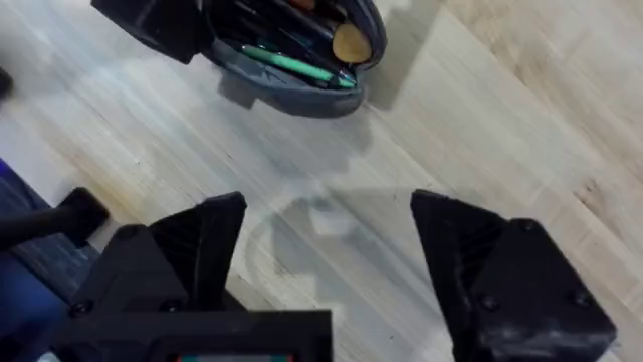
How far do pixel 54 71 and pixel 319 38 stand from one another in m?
0.29

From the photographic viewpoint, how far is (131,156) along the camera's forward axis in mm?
396

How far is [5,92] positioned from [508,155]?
0.54 meters

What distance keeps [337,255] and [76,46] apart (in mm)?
358

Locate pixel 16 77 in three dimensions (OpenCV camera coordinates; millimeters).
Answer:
(-333, -105, 395)

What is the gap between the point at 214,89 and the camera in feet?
1.29

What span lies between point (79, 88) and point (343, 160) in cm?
29.3

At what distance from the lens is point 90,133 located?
0.40 meters

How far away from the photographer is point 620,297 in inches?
15.44

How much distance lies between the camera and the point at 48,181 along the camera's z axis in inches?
15.66

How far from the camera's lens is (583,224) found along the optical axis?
391 millimetres

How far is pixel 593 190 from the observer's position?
0.39 m

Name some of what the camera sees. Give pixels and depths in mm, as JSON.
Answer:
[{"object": "bag", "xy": [292, 84], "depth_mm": 307}]

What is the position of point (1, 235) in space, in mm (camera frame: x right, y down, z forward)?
(-257, 48, 291)

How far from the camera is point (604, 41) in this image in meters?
0.39
